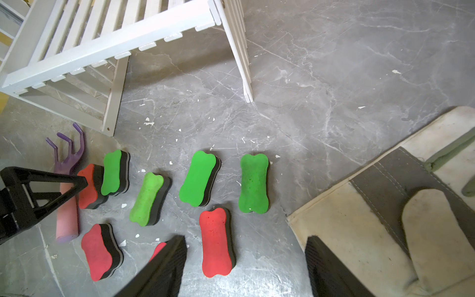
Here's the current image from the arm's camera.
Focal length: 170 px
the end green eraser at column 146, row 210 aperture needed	1.5 inches.
